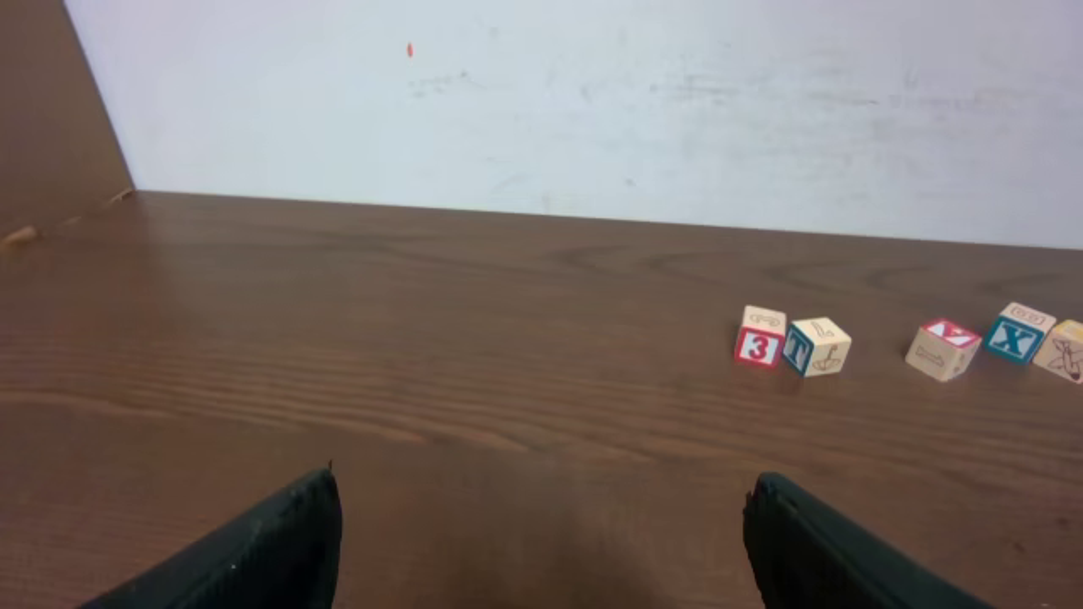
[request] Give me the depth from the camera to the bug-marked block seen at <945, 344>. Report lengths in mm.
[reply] Roughly 382mm from the viewpoint.
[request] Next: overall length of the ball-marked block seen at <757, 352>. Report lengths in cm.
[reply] Roughly 4.1cm at its longest.
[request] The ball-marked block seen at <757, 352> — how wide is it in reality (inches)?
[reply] Close to 1.1in.
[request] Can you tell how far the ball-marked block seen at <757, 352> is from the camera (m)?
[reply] I'd estimate 0.402m.
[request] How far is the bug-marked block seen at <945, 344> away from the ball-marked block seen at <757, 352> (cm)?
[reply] Estimated: 12.7cm.
